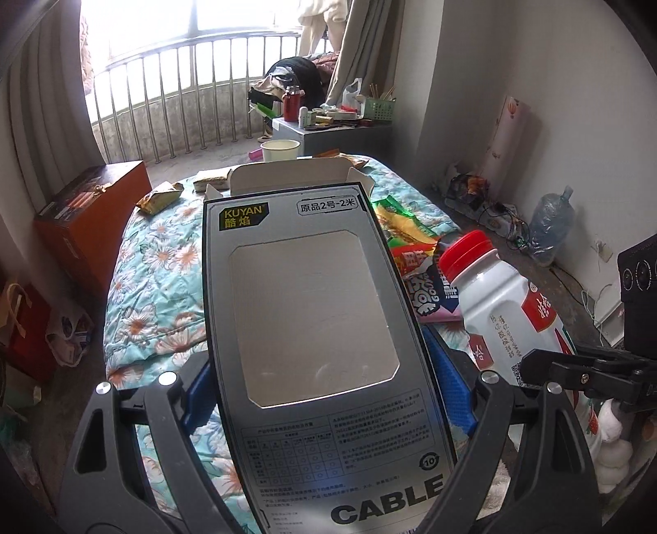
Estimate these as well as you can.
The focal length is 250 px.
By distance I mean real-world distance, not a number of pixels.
> From pixel (289,430), how far is pixel (192,157)?
Approximately 2.317 metres
> What's the camera depth reading for pixel (192,157)?
Approximately 1.817 metres
> Give me the depth of pixel (292,148).
Approximately 0.406 metres
> how far pixel (345,49) from pixel (393,300)
Approximately 1.507 metres
> Depth of pixel (464,66) from the viewer?
Approximately 1.001 metres
> Camera distance of pixel (444,454)?
Approximately 0.069 metres
